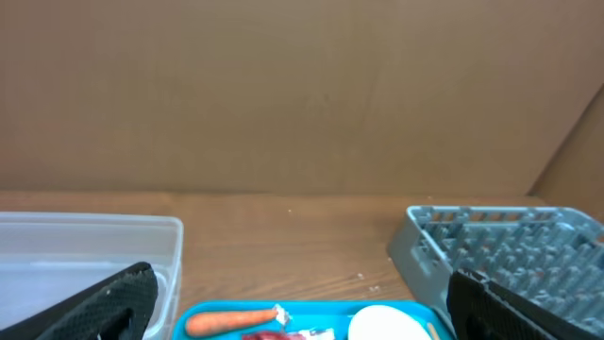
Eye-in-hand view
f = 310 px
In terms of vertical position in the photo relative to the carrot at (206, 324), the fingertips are further up.
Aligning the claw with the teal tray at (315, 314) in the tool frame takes 0.020 metres to the right and 0.343 metres down.
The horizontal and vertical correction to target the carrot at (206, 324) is 0.130 metres to the left and 0.294 metres down.
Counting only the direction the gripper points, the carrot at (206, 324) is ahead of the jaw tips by 0.206 metres.
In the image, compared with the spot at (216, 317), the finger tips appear higher.
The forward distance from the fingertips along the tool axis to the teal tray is 0.261 metres.
